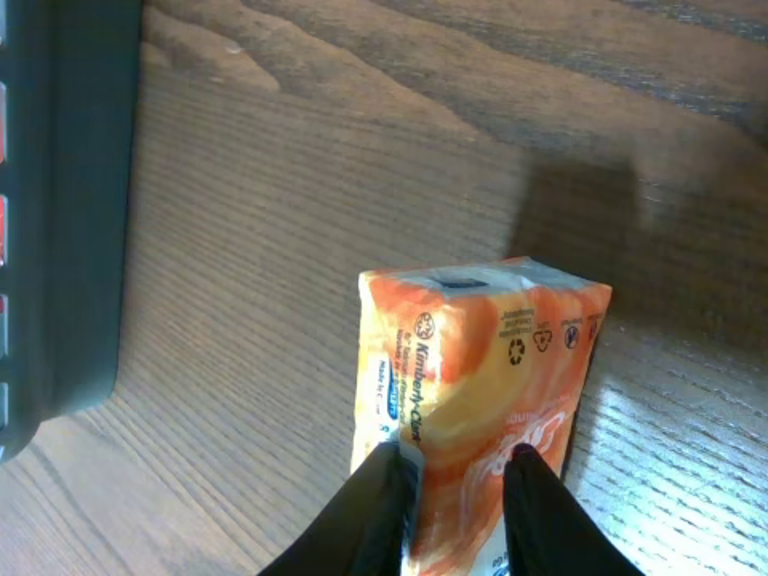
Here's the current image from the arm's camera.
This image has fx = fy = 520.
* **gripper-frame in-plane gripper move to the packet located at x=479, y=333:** 0.006 meters right / 0.028 meters up
